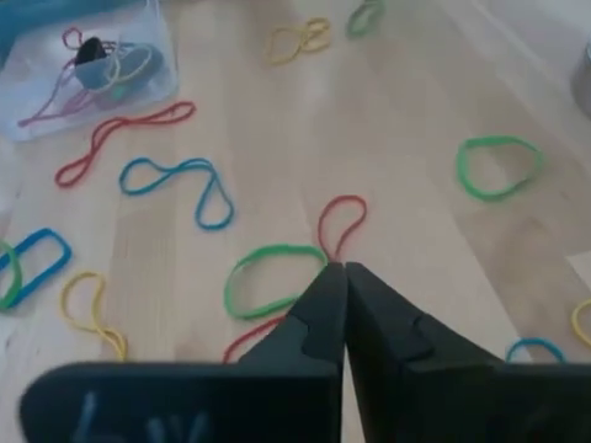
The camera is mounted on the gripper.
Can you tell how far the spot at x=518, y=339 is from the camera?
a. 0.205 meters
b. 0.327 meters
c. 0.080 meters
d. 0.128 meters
a. 0.205 meters
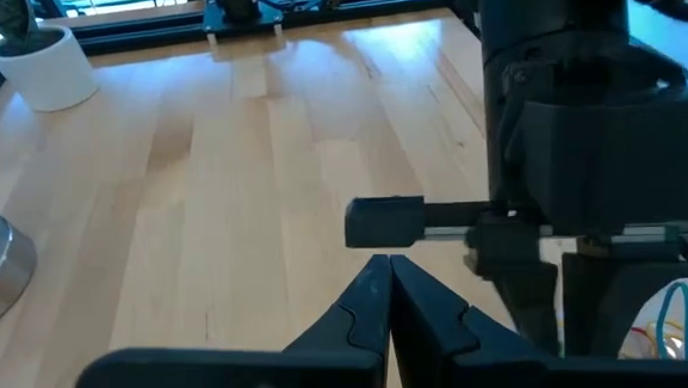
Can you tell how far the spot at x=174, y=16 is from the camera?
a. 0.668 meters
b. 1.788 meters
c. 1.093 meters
a. 0.668 meters
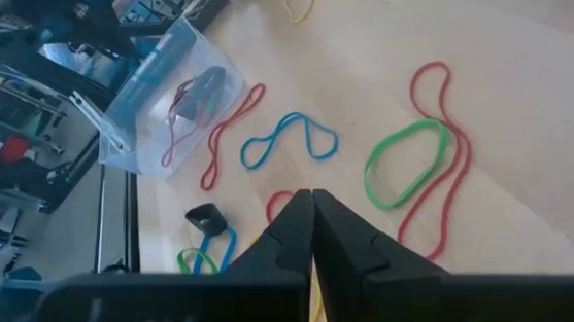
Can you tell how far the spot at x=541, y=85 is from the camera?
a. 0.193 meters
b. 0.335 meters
a. 0.193 meters
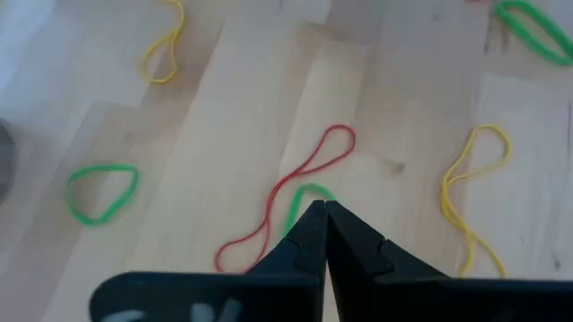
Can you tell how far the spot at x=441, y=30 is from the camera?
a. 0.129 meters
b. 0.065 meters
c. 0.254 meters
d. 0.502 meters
c. 0.254 meters
